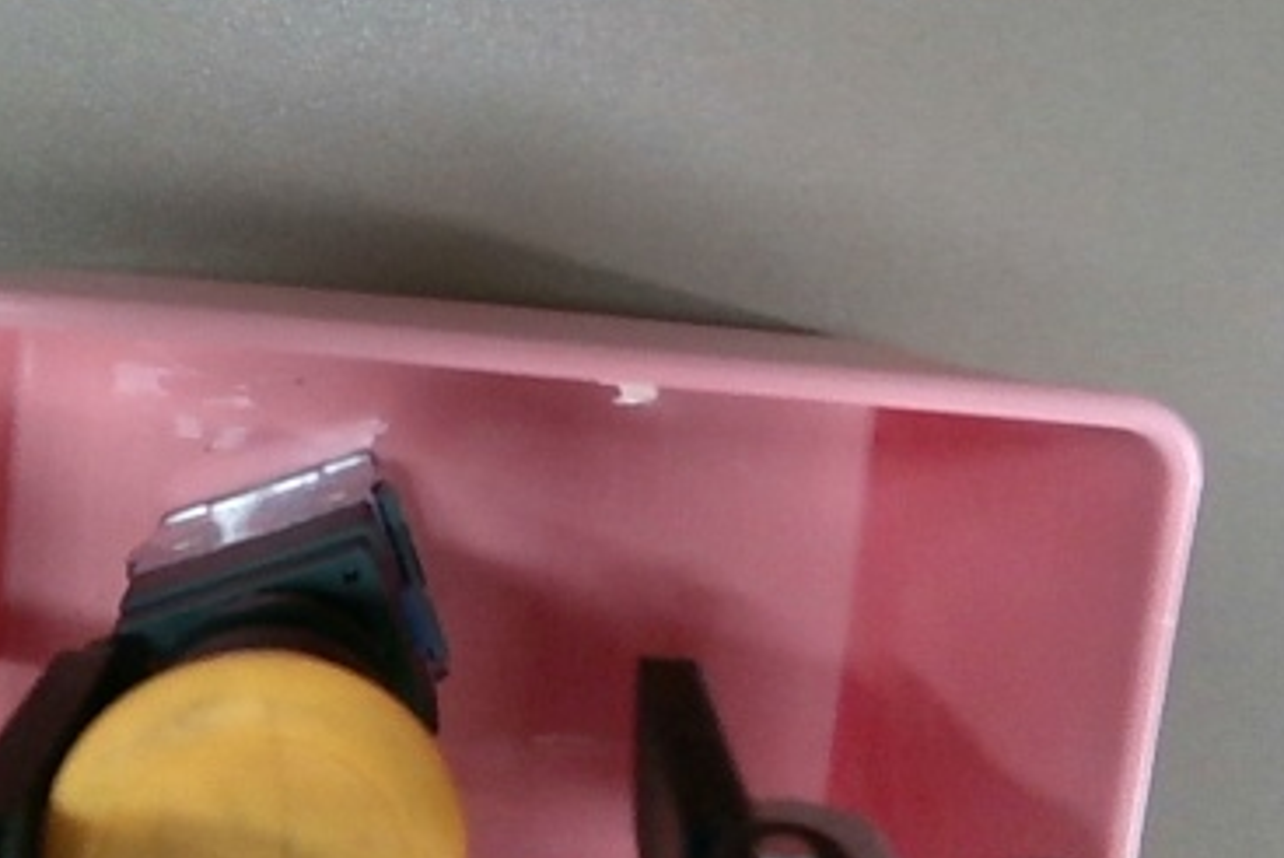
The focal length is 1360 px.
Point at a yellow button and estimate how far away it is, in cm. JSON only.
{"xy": [253, 856], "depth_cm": 12.1}
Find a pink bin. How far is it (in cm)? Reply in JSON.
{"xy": [914, 569], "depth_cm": 18.9}
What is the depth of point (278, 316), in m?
0.14
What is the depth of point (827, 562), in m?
0.20
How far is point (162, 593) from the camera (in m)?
0.15
